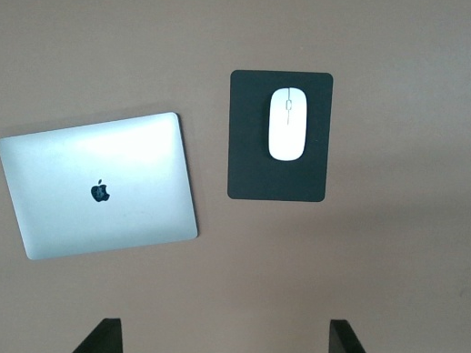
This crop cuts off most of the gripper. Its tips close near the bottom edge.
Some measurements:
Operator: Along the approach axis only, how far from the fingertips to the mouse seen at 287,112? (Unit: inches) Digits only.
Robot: 16
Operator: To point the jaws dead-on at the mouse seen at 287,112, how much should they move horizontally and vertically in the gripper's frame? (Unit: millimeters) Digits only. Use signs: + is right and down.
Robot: [73, -173]
